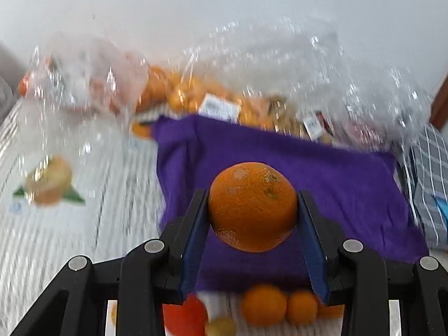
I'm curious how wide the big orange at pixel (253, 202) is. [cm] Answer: 3.7 cm
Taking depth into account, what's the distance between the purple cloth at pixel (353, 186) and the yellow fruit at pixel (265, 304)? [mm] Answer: 258 mm
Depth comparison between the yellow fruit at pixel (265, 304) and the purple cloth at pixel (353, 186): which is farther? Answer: The purple cloth
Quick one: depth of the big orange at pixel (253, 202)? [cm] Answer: 10.1 cm
